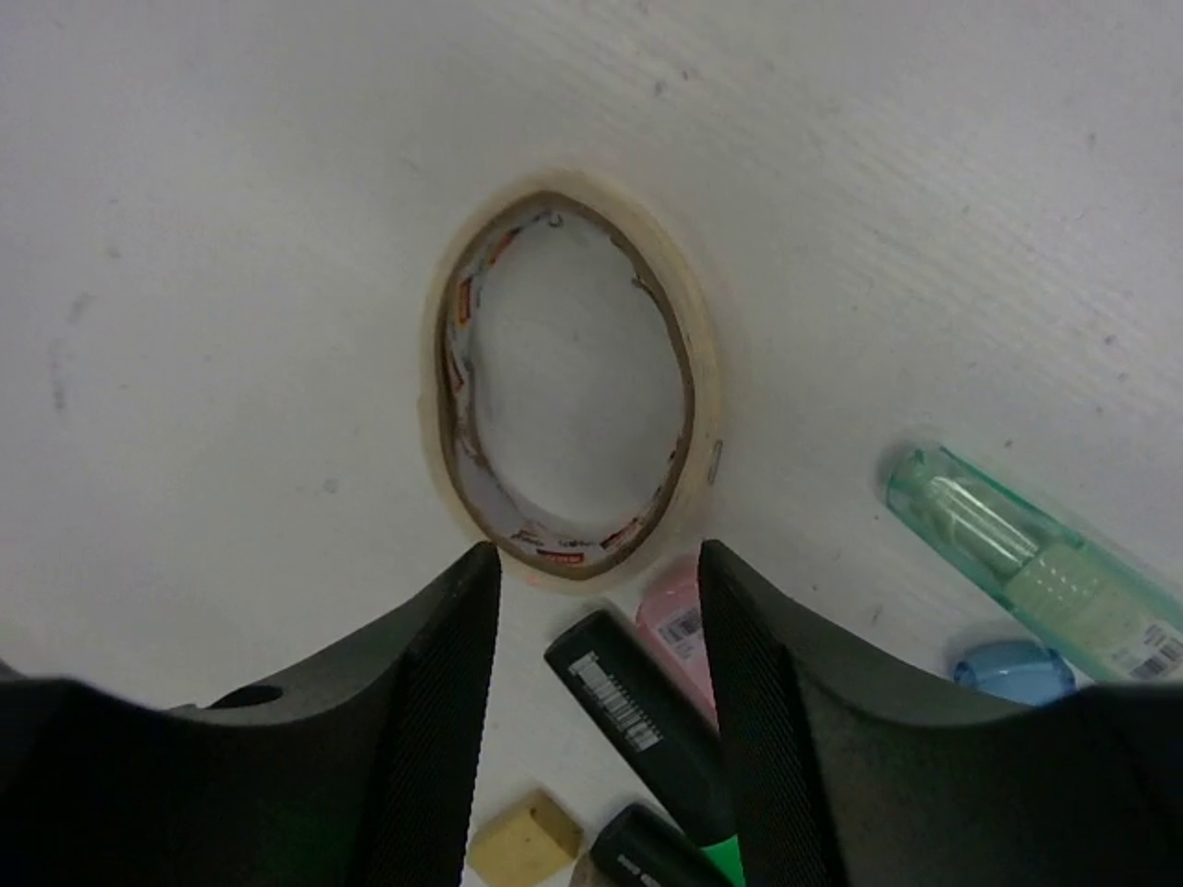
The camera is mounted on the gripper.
- How far does the tan eraser at [531, 841] lie from the point of view of this shot in inches? Tell me briefly.
- Approximately 8.9 in.
- Distance between the beige tape roll at [548, 555] and the tan eraser at [531, 841] please
I need it in inches. Tell me briefly.
- I get 3.9 in.
- Tell me how wide the beige tape roll at [548, 555] is. I need it in inches. Tell me briefly.
- Around 2.9 in, I'd say.
